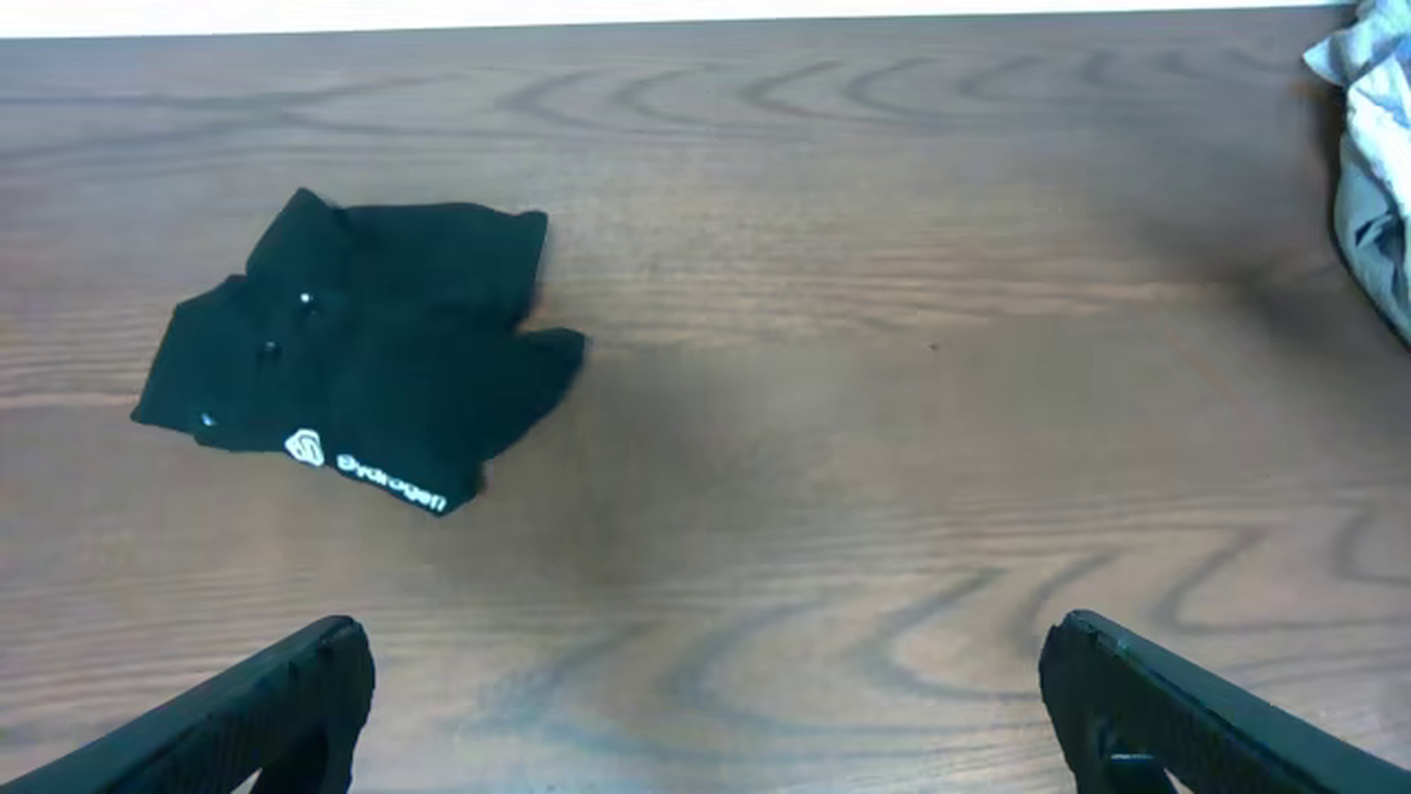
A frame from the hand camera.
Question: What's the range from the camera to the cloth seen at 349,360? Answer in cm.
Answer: 41.1 centimeters.

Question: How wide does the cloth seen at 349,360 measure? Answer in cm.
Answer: 21.2 centimeters.

